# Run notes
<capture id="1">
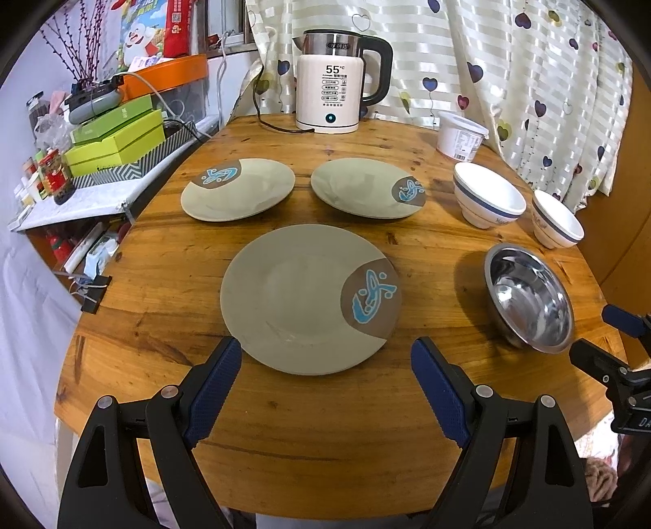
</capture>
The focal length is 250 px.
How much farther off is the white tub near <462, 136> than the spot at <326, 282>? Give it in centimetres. About 17.3 centimetres.
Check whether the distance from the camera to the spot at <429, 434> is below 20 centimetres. Yes.
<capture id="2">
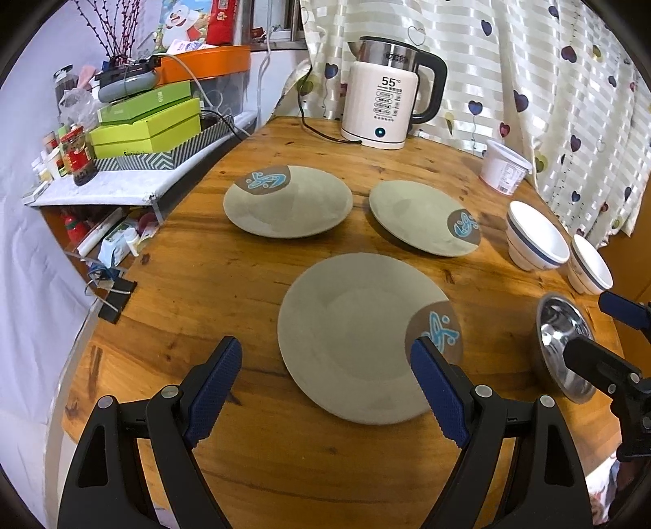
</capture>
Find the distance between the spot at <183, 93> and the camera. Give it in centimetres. About 34.2 centimetres.
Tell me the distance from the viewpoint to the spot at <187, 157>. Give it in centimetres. About 37.9 centimetres.
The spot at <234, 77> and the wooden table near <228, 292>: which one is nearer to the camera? The wooden table near <228, 292>.
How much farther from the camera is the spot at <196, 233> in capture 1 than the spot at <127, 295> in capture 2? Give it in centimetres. 6.8 centimetres.
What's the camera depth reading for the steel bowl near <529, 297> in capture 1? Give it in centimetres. About 21.0 centimetres.
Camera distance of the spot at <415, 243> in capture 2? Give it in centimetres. About 24.5 centimetres.
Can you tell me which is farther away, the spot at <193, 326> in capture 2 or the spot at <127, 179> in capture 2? The spot at <127, 179> in capture 2.
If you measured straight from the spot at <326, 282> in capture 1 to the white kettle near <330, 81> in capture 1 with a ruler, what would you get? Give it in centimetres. About 41.4 centimetres.
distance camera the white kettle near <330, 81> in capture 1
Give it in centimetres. About 38.3 centimetres.
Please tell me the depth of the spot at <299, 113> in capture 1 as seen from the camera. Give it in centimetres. About 46.5 centimetres.
